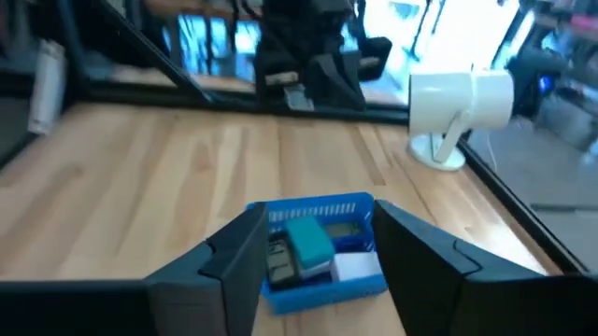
Prompt: distance camera the teal block near column 308, row 245
In feet, please. Round it. Answer in JSON.
Response: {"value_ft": 1}

Prompt: Which has the larger depth value, the spot at pixel column 113, row 191 or the spot at pixel column 555, row 122? Answer in JSON.
Response: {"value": "spot at pixel column 555, row 122"}

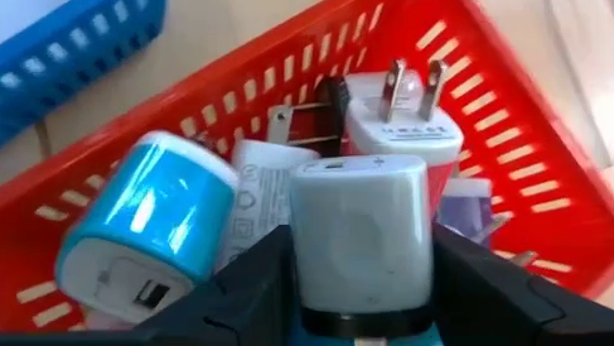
Prompt: Which has the larger depth value, the spot at pixel column 69, row 85 or the white plastic charger block near column 359, row 243? Answer in JSON.
Response: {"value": "spot at pixel column 69, row 85"}

